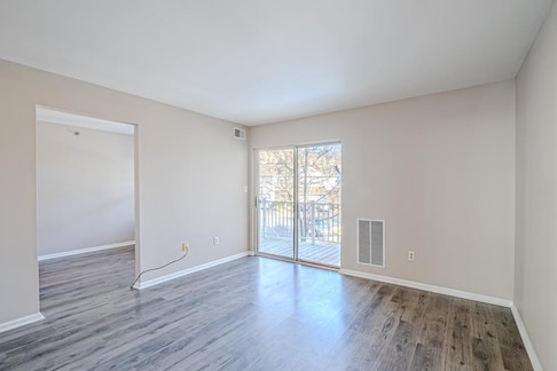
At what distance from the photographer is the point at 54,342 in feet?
7.74

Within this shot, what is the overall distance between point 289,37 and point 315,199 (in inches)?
120

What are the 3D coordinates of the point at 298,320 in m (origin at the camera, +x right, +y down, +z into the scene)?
(0.22, 1.33, 2.55)

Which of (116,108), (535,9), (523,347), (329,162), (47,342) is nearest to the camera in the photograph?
(535,9)

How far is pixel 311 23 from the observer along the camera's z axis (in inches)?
70.8

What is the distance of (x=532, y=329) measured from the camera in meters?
1.81

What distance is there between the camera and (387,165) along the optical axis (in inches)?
135

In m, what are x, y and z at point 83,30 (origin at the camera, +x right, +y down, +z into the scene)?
(-1.41, -1.13, 2.05)

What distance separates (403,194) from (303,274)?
1.87 m

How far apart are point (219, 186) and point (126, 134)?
2.93m

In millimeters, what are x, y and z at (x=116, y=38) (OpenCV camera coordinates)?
(-1230, -1138, 2146)

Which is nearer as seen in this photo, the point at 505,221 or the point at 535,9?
the point at 535,9

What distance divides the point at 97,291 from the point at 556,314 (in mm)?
4413

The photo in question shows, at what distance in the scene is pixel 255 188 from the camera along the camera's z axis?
5059 millimetres

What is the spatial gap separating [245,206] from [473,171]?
3658mm

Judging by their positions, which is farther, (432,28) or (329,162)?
(329,162)

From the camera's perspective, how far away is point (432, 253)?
3.05 m

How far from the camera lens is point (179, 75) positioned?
280 centimetres

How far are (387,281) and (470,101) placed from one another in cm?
246

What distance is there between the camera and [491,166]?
2.67 metres

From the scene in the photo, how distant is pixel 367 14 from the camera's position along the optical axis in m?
1.66

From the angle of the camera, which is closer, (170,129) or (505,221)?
(505,221)

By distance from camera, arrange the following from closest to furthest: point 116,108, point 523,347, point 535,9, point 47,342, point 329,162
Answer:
point 535,9, point 523,347, point 47,342, point 116,108, point 329,162
